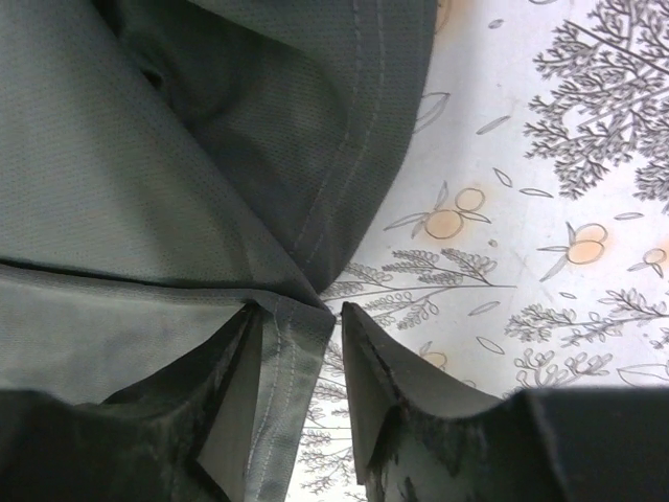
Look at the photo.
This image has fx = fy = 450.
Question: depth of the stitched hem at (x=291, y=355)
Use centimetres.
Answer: 15.5 centimetres.

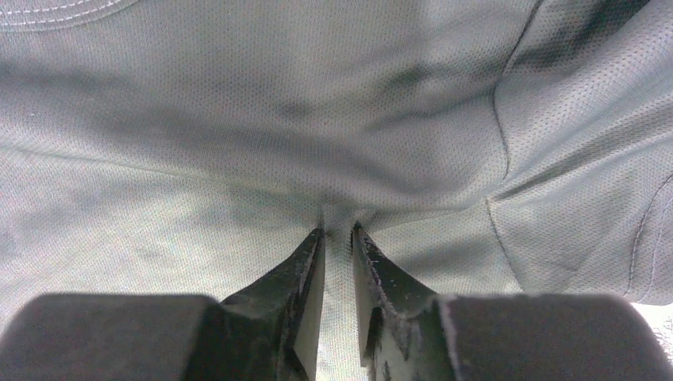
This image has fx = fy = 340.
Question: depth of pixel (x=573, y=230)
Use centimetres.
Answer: 14.5 centimetres.

